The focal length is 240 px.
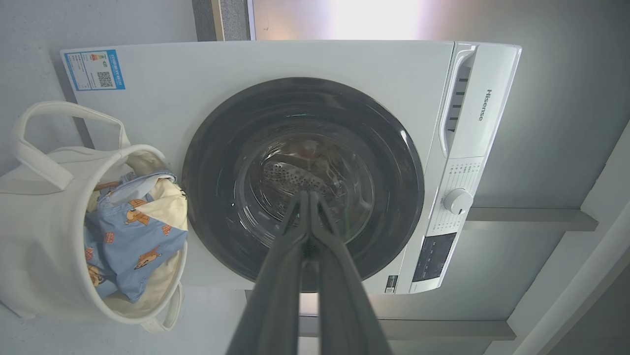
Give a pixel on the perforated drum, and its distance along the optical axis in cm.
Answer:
[290, 177], 55.1 cm

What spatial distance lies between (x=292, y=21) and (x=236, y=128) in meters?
0.979

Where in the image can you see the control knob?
(457,201)

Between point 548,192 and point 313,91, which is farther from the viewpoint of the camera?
point 548,192

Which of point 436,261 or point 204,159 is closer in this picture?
point 204,159

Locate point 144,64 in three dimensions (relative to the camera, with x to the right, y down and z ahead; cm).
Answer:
(-30.2, -19.2, 42.9)

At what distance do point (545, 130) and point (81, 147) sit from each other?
182.5cm

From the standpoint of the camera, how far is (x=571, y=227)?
134.4 centimetres

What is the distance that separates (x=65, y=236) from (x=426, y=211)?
0.616 m

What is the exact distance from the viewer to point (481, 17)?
107.8cm

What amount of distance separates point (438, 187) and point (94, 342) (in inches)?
33.80

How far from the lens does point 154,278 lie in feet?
1.636

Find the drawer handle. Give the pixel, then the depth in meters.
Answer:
[460,94], 0.431 meters

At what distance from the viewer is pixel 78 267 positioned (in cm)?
29.9

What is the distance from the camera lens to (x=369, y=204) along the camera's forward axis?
1.789 feet

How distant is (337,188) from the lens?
552mm

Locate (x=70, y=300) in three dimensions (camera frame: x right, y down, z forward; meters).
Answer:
(-0.351, 0.188, 0.333)

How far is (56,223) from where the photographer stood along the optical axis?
293 mm

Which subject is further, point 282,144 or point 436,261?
point 436,261

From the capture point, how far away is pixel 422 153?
18.71 inches

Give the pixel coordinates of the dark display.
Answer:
(433,256)
